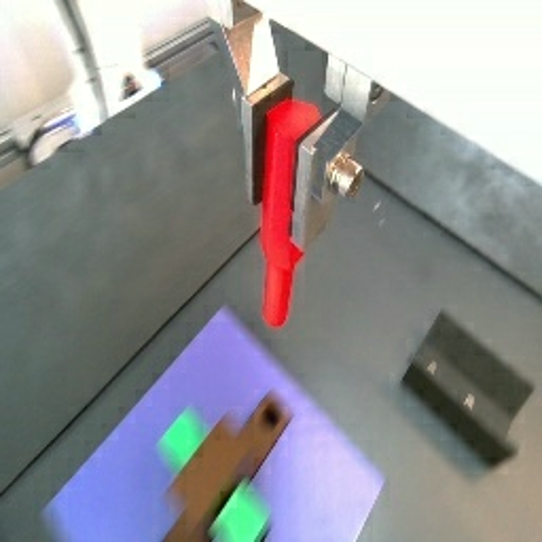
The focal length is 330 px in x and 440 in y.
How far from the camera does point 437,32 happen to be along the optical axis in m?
0.064

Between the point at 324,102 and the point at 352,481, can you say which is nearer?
the point at 352,481

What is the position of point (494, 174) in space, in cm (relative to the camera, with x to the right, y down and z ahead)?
(35.9, -11.6, 51.2)

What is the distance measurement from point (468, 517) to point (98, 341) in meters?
0.455

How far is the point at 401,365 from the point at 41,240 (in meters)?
0.460

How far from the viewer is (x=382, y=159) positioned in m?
0.597

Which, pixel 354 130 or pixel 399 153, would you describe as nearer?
pixel 354 130

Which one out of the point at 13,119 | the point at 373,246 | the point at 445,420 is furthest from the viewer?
the point at 13,119

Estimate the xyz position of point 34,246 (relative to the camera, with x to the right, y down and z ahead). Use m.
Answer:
(-0.263, -0.023, 0.376)

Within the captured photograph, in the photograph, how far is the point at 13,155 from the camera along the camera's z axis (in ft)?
2.215

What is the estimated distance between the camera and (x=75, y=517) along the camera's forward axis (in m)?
0.307

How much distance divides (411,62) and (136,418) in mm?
360

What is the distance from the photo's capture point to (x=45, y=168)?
1.247 ft

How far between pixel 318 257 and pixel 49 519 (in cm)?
42.2

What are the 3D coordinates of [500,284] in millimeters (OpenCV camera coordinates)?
(362, 13, 504)

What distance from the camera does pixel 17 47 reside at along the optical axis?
0.749 meters

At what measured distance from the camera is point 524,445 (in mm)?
393

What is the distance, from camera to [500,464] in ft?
1.256

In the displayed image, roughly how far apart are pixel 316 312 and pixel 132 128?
0.313 metres

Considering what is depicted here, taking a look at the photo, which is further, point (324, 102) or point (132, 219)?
point (324, 102)

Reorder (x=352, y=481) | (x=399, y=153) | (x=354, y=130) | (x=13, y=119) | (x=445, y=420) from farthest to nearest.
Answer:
(x=13, y=119) → (x=399, y=153) → (x=445, y=420) → (x=352, y=481) → (x=354, y=130)

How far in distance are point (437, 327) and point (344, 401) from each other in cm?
14.8

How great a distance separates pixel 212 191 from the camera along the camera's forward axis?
498 mm
